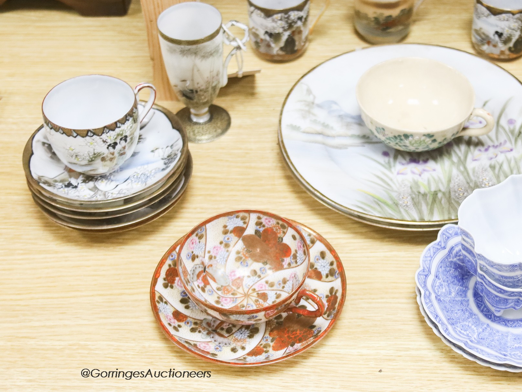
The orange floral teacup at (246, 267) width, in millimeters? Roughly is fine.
Approximately 84 mm.
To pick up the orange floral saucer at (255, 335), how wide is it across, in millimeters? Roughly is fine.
130 mm, roughly.
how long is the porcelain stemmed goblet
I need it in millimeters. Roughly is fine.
116 mm or so.
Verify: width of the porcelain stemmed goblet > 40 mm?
Yep
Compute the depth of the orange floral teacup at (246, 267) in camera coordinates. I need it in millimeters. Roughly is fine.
736 mm, roughly.
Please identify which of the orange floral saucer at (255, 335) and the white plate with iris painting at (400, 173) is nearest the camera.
Closer: the orange floral saucer
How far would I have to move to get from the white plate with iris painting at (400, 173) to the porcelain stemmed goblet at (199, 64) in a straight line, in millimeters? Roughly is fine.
It's about 182 mm.
